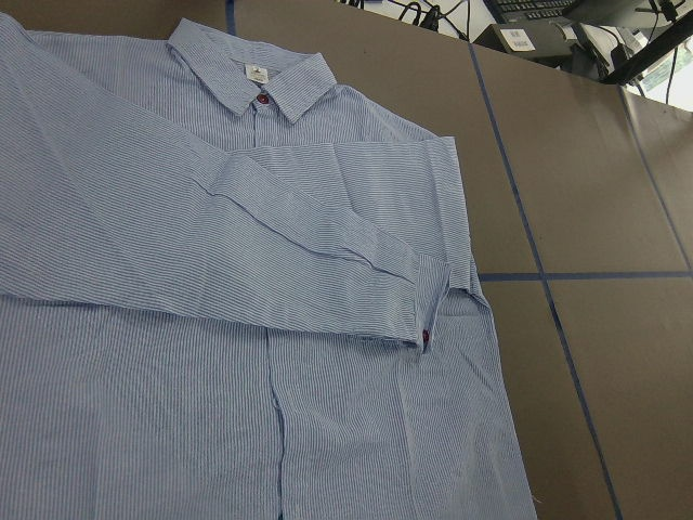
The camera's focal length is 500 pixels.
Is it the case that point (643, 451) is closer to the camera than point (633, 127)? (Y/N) Y
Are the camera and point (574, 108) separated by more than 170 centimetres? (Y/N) N
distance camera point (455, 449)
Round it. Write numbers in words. fifty-one centimetres
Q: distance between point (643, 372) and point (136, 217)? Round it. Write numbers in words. sixty-nine centimetres
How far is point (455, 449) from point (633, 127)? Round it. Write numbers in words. eighty-one centimetres
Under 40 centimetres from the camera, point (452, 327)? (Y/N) N
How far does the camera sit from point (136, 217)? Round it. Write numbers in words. forty-three centimetres
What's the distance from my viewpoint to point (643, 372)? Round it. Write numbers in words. seventy-one centimetres
